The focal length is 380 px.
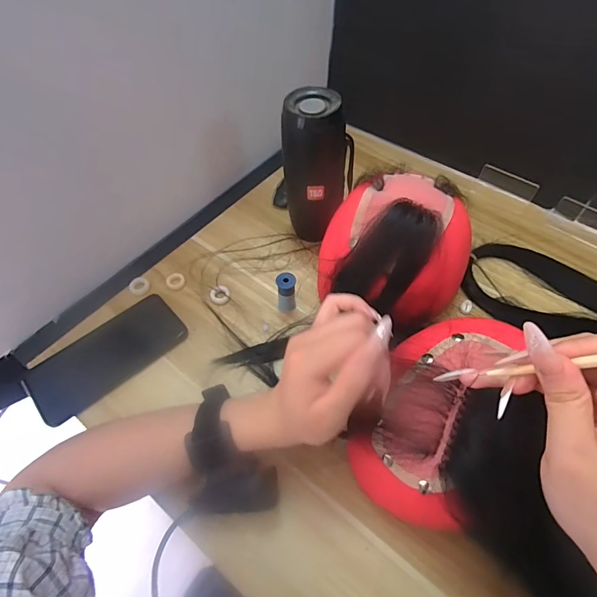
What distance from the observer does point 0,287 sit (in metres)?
0.361

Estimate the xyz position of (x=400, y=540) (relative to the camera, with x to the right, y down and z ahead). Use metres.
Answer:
(0.087, 0.207, 0.327)

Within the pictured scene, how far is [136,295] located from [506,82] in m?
0.580

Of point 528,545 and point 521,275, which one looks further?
point 521,275

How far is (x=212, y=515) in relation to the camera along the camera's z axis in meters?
0.339

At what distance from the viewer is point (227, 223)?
54.5 centimetres

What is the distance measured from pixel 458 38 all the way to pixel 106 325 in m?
0.599

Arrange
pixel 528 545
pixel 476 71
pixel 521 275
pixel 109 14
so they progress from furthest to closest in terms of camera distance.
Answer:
pixel 476 71, pixel 521 275, pixel 109 14, pixel 528 545

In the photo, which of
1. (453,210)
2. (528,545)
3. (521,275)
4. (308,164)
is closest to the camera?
(528,545)

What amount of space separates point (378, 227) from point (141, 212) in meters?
0.276

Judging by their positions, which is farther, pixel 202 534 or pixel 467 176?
pixel 467 176

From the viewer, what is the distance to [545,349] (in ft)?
0.646

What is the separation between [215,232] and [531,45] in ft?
1.625

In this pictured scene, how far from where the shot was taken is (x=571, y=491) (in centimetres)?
18.8

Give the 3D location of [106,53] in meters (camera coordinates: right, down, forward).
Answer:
(-0.157, -0.200, 0.314)

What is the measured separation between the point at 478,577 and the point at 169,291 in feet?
1.356

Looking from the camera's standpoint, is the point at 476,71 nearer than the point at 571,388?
No

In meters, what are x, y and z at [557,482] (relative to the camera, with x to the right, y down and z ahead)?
(0.131, 0.093, 0.194)

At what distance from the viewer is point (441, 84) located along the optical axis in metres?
0.561

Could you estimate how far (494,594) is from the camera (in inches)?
11.51

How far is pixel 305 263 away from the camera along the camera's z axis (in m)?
0.503

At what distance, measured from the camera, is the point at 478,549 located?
0.987 feet

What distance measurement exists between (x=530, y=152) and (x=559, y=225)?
0.114 metres
